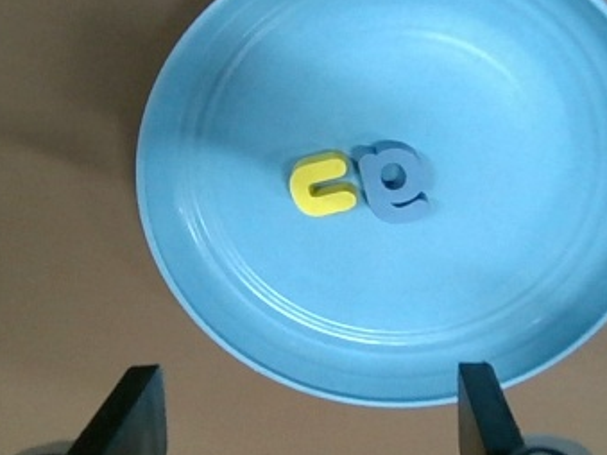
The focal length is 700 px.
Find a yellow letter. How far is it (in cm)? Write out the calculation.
Position in the image: (326, 167)
Opposite edges: (313, 156), (330, 213)
Apparent size = √((330 - 313)² + (213 - 156)²) = 59 px
Real size ≈ 2.4 cm
Distance from the camera = focal length · real size / apparent size = 700 · 2.4 / 59 = 28.5 cm
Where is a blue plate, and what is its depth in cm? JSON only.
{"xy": [450, 43], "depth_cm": 25.4}
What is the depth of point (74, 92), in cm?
26.7
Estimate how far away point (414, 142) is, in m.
0.269
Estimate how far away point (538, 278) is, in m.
0.288
